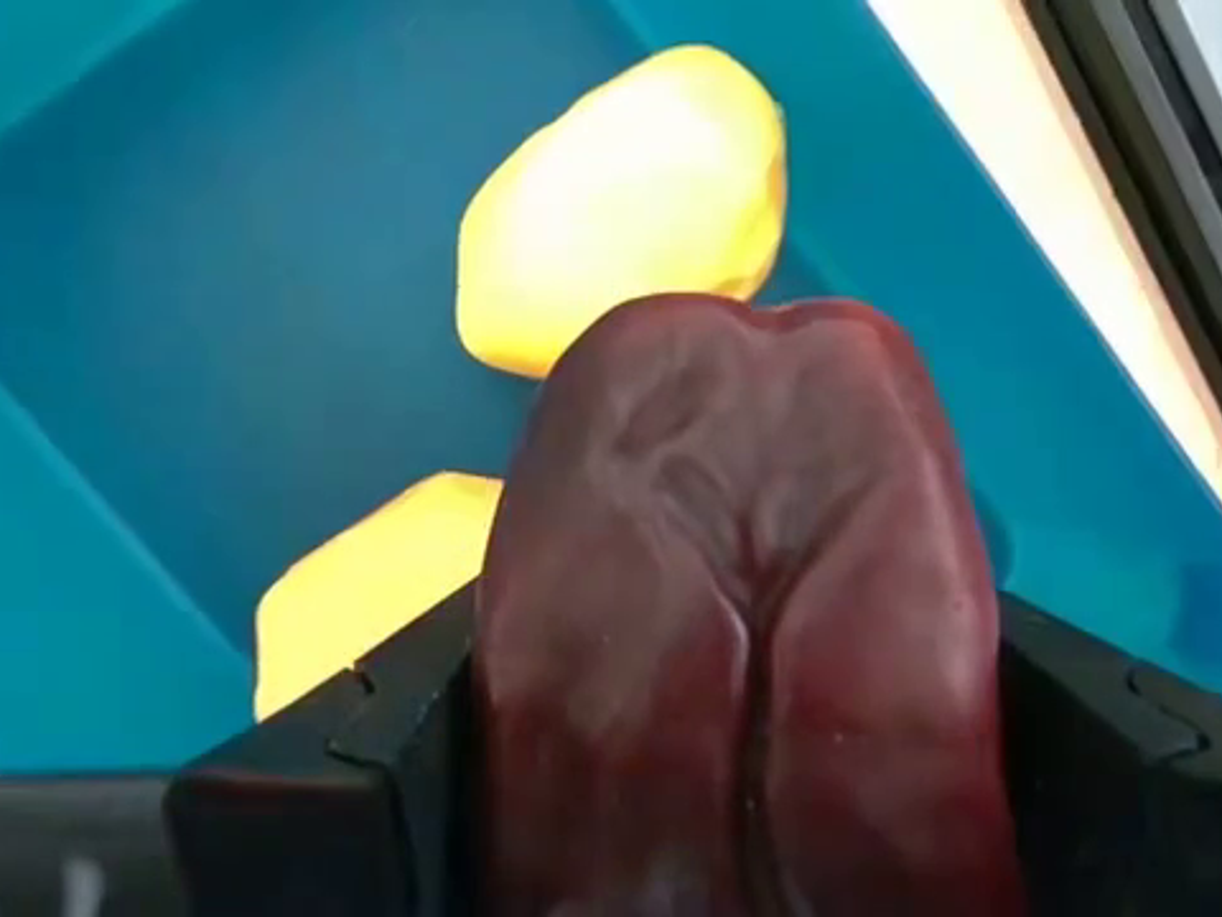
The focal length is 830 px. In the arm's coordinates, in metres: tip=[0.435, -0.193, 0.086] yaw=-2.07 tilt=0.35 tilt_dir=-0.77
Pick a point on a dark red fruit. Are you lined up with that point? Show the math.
Dark red fruit: pixel (731, 561)
Spot straight below the gripper: (724, 592)
Gap right in the image ~ -0.007 m
Gap up in the image ~ 0.010 m
Image right, in the arm's axes = (cos(yaw), sin(yaw)) = (cos(-2.07), sin(-2.07)) = (-0.479, -0.878)
Image up, in the arm's axes = (-sin(yaw), cos(yaw)) = (0.878, -0.479)
Move = gap right * image right + gap up * image up = -0.007 * (-0.479, -0.878) + 0.010 * (0.878, -0.479) = (0.012, 0.001) m
Target = tip + move = (0.435, -0.193) + (0.012, 0.001) = (0.447, -0.192) m
Distance to move = sqrt(0.012**2 + 0.001**2) = 0.012 m
Lined up (within 0.02 m)? 0.012 < 0.02, so yes
